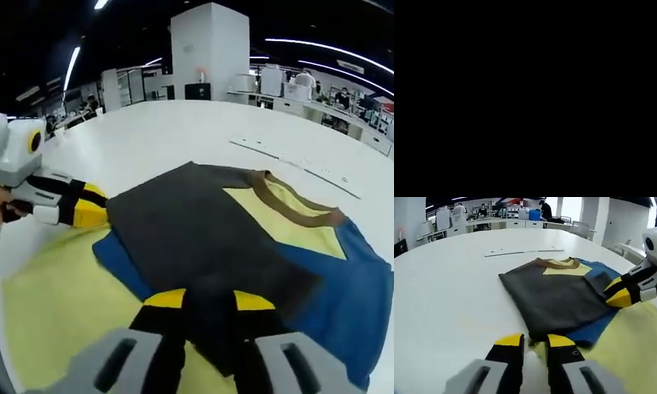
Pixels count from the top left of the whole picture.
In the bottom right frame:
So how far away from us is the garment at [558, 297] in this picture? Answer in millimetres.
179 millimetres

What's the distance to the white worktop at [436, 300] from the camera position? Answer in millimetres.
165 millimetres

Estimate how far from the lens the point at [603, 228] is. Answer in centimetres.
311.2 centimetres

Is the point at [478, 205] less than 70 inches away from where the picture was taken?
no

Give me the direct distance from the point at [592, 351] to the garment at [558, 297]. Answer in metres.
0.101 metres

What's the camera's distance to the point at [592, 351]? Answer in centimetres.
10.9 centimetres

